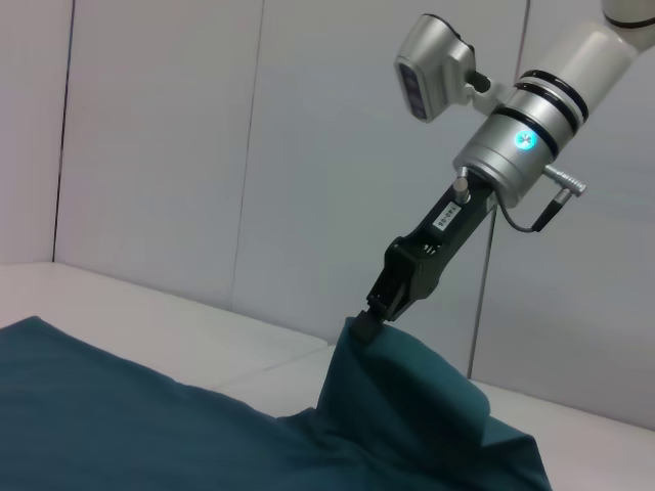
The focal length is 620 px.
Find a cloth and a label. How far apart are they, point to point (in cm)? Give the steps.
Cloth: at (92, 419), depth ≈ 52.9 cm
Label: at (451, 210), depth ≈ 46.8 cm
Offset across the image ≈ 33.8 cm
Depth offset = 52.9 − 46.8 = 6.1 cm
Straight-line distance = √(offset across the image² + depth offset²) = √(33.8² + 6.1²) = 34.3 cm
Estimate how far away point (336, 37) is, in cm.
88.0
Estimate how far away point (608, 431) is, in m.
0.68
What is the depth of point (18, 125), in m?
1.04
